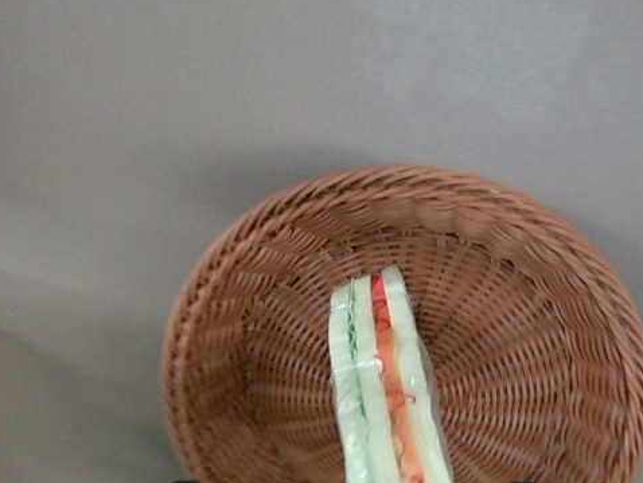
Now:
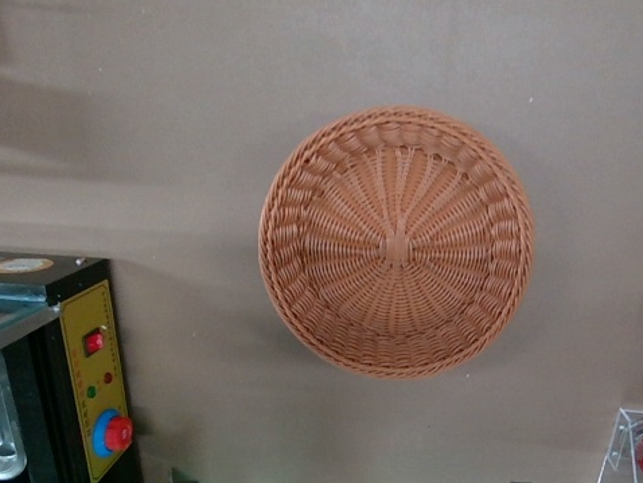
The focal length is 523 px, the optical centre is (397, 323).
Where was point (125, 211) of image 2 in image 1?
out of view
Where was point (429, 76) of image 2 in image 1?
[527, 120]
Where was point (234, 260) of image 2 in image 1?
[138, 346]
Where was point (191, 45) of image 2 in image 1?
out of view
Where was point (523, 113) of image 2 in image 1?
out of view
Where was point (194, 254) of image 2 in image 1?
[74, 323]
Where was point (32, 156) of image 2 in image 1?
out of view
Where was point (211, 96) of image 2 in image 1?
[131, 73]
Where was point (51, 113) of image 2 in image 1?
out of view
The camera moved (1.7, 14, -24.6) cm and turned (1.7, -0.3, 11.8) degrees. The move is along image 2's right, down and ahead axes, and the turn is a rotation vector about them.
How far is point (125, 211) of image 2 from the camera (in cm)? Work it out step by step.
In image 1: out of view, so can't triangulate
Depth by eye ≈ 60.4 cm
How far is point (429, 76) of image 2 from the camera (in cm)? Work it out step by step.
In image 1: (527, 120)
Lens distortion: small
Corrected for the turn = (527, 120) rotated by (-1.7, 0.3, -11.8) degrees = (486, 115)
Disparity in x = 486 − 429 = 57 px
Pixels from centre = 486 − 397 = 89 px
Depth = (focal length × move right − pixels from centre × move ahead) ÷ disparity = (523 × 1.7 − 89 × (-24.6)) ÷ 57 = (889.1 − (-2189.4)) ÷ 57 = 3078.5 ÷ 57 = 54.0 cm
